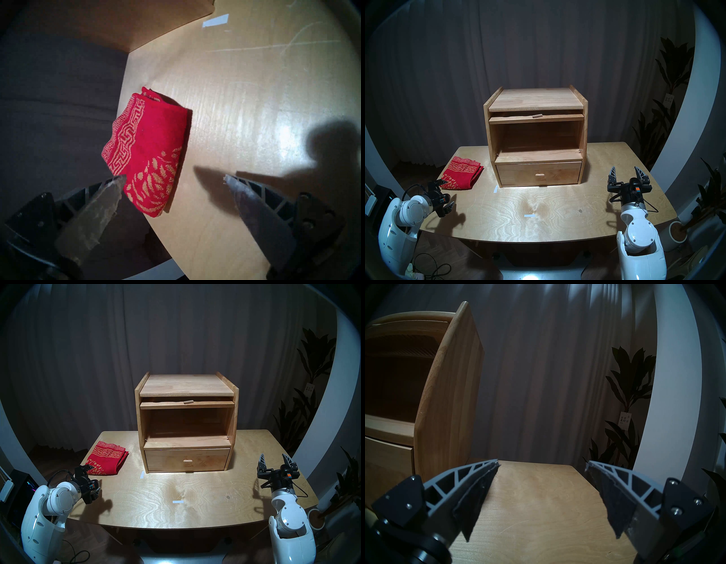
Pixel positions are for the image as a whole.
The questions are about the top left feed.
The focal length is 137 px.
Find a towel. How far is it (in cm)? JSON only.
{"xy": [148, 148], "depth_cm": 20.0}
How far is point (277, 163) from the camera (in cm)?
10.8
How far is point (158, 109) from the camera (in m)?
0.191
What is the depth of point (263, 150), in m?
0.118
